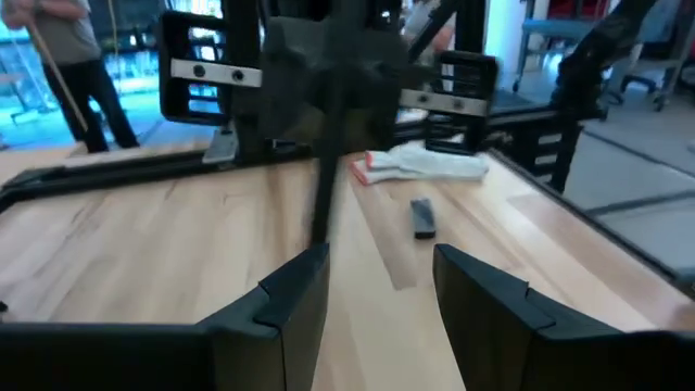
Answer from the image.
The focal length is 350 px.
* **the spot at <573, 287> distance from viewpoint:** 300 mm
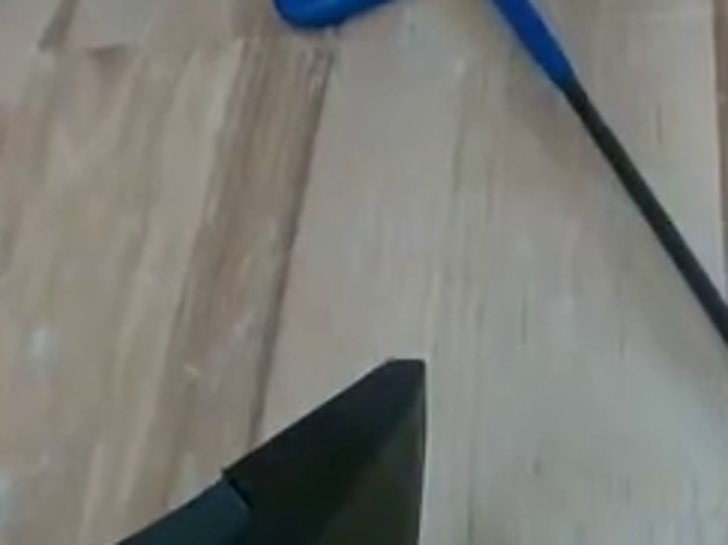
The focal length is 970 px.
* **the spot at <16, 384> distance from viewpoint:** 166 mm
